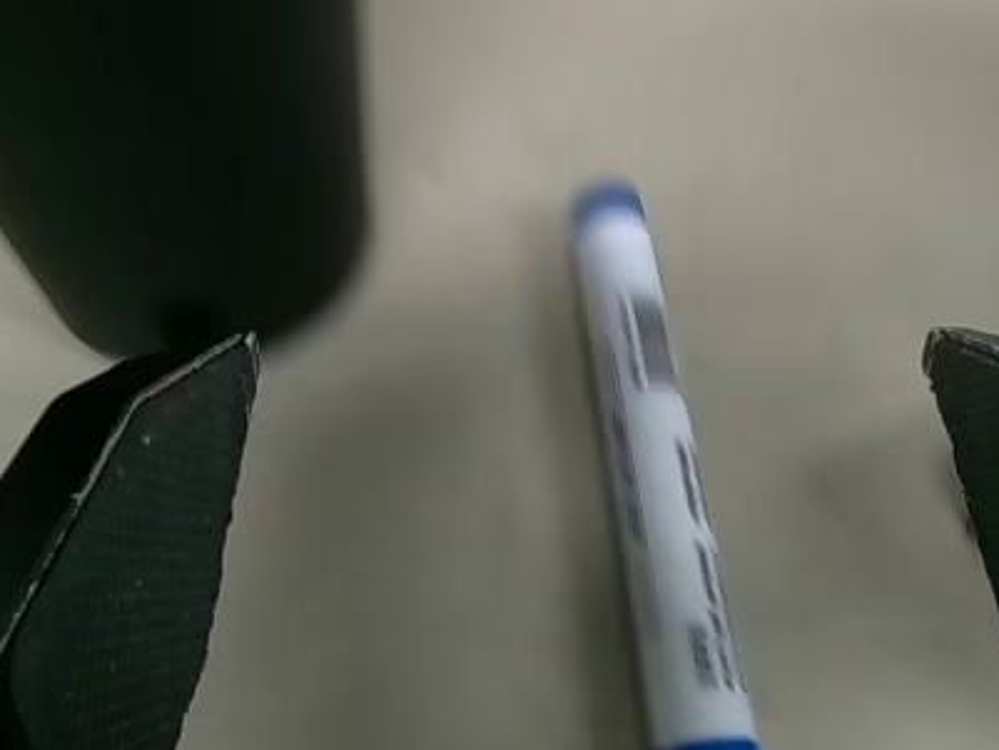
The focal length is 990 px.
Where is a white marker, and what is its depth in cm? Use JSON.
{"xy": [693, 683], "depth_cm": 13.0}
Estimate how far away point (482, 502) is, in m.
0.158
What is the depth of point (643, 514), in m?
0.146
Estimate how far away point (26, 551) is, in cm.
6.1
